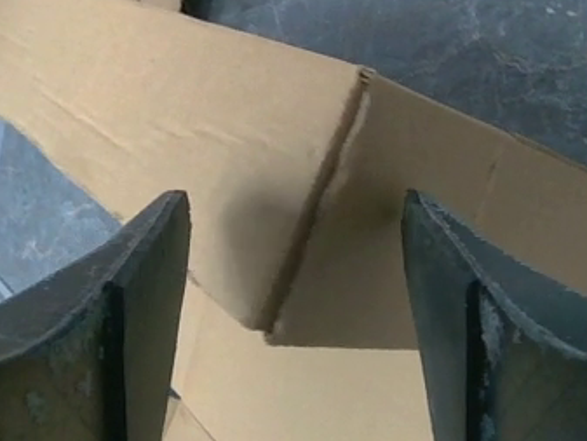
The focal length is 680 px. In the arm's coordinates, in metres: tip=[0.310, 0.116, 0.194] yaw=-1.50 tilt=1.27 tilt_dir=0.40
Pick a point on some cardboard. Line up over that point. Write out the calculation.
Cardboard: pixel (296, 150)
Spot straight below the gripper: (293, 204)
Offset right in the image ≈ 0.000 m
Offset up in the image ≈ 0.012 m
Image right, in the arm's axes = (cos(yaw), sin(yaw)) = (cos(-1.50), sin(-1.50)) = (0.071, -0.997)
Image up, in the arm's axes = (-sin(yaw), cos(yaw)) = (0.997, 0.071)
Move = offset right * image right + offset up * image up = 0.000 * (0.071, -0.997) + 0.012 * (0.997, 0.071) = (0.012, 0.001) m
Goal = tip + move = (0.310, 0.116) + (0.012, 0.001) = (0.322, 0.117) m
Distance to move = sqrt(0.012^2 + 0.001^2) = 0.012 m
Lined up before moving (within 0.02 m)? 0.012 < 0.02, so yes
